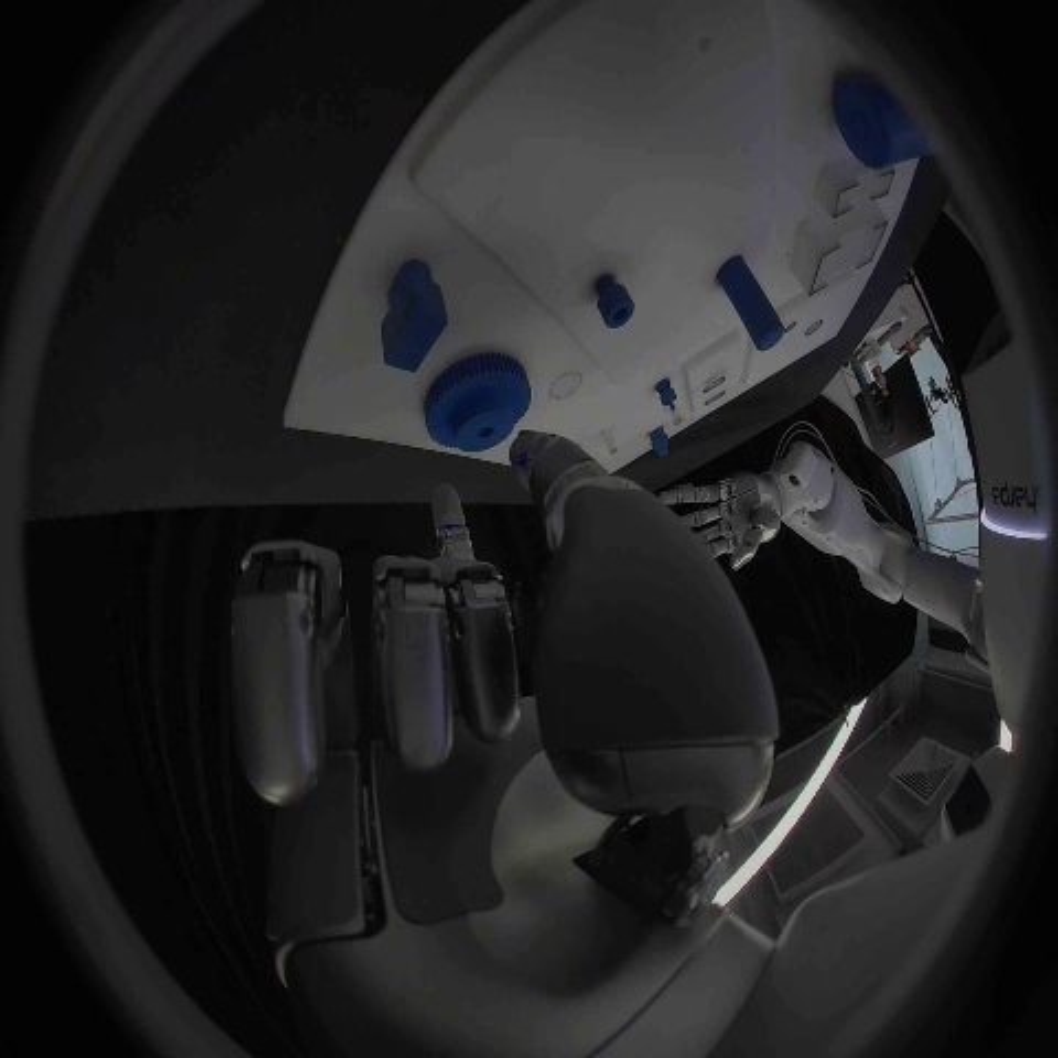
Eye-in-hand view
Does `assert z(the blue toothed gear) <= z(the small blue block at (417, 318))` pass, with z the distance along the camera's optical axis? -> no
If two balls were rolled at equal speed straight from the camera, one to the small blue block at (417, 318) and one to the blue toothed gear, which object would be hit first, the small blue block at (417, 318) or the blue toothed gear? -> the small blue block
